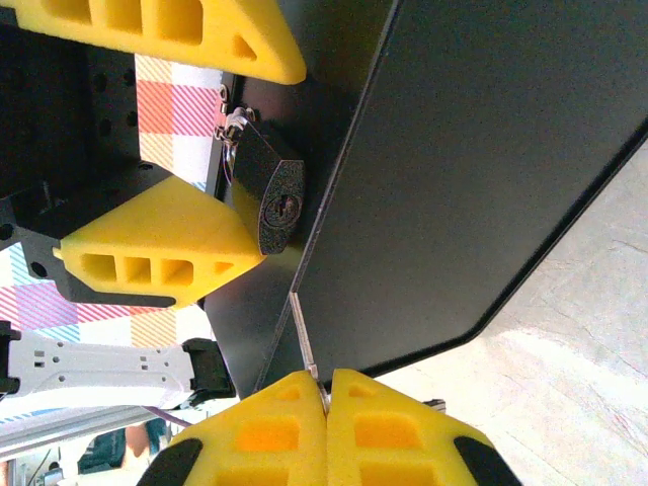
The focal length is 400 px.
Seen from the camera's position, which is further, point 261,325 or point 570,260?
point 570,260

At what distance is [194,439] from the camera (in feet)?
0.208

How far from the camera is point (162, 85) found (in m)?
0.696

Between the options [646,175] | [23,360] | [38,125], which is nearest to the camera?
[38,125]

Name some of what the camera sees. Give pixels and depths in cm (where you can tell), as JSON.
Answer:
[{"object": "padlock", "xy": [273, 197], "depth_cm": 11.6}, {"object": "key", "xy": [304, 334]}]

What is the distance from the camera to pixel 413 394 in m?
0.340

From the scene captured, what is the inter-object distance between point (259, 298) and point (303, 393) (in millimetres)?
81

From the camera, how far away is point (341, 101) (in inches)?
3.93

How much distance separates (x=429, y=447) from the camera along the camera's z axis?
60 mm

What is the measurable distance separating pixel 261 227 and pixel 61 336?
0.768 metres

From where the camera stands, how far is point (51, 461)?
906 mm

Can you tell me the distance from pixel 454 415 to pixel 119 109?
0.976 feet

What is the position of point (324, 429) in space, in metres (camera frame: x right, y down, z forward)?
(0.001, 0.031, 0.066)

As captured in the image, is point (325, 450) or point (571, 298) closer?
point (325, 450)

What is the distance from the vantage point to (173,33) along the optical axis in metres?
0.089

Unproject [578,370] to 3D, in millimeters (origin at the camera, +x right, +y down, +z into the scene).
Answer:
(146, 71, 222)

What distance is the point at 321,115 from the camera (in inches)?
4.26
